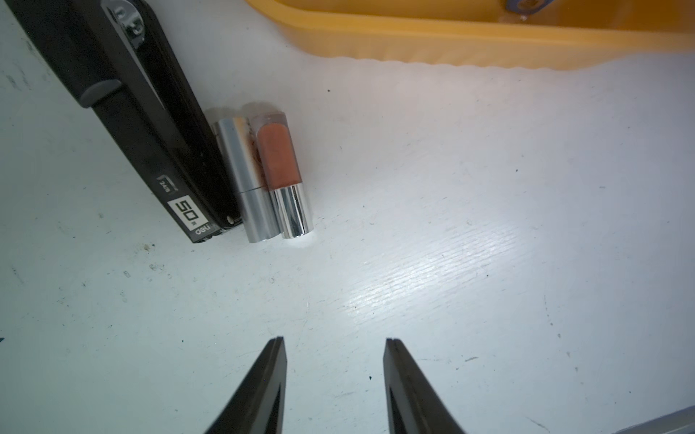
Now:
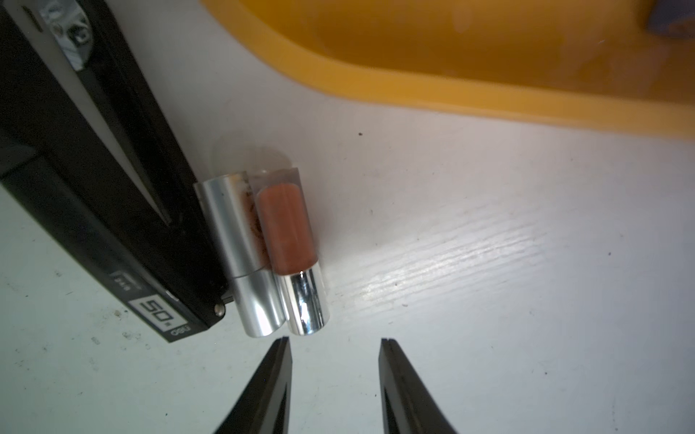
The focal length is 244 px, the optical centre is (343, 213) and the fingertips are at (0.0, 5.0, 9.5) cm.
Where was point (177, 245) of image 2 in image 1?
[199, 172]
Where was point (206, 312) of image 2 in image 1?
[221, 219]
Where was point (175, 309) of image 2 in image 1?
[200, 209]
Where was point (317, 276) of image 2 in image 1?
[301, 194]
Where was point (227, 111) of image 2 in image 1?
[234, 79]
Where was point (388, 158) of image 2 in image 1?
[349, 107]
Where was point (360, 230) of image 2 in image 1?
[333, 163]
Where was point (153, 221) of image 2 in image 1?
[185, 149]
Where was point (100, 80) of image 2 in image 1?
[144, 62]
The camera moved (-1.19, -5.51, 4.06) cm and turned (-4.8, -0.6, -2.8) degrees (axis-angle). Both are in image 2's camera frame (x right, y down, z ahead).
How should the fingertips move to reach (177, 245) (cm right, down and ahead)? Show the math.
In image 1: (199, 172)
Lens distortion: small
Corrected for the turn = (199, 172) rotated by (4.8, 0.6, 2.8) degrees = (202, 144)
Disparity in y = 144 − 245 = -101 px
Pixels from centre = 144 − 213 = -69 px
Depth = (focal length × move down − pixels from centre × move ahead) / disparity = (244 × (-5.51) − (-69) × 4.06) / (-101) = (-1344.44 − (-280.14)) / (-101) = -1064.3 / (-101) = 10.5 cm
Right of the camera = (x − centre x) × depth / focal length = (177 − 343) × 10.5 / 244 = -7.1 cm
Down from the camera = (y − centre y) × depth / focal length = (245 − 213) × 10.5 / 244 = 1.4 cm
From the fingertips = (right, down, depth) − fingertips = (-7.1, 1.4, 10.5) − (0.0, 5.0, 9.5) = (-7.1, -3.6, 1.0) cm
Would closing now pinch that exact spot? no
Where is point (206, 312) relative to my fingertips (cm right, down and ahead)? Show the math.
In image 1: (221, 219)
Lens distortion: small
Corrected for the turn = (221, 219) rotated by (4.8, 0.6, 2.8) degrees = (224, 193)
Disparity in y = 193 − 312 = -119 px
Pixels from centre = 193 − 213 = -20 px
Depth = (focal length × move down − pixels from centre × move ahead) / disparity = (244 × (-5.51) − (-20) × 4.06) / (-119) = (-1344.44 − (-81.2)) / (-119) = -1263.24 / (-119) = 10.6 cm
Right of the camera ≈ -5.9 cm
Down from the camera ≈ 4.0 cm
From the fingertips = (right, down, depth) − fingertips = (-5.9, 4.0, 10.6) − (0.0, 5.0, 9.5) = (-5.9, -1.0, 1.1) cm
Would closing now pinch that exact spot? no
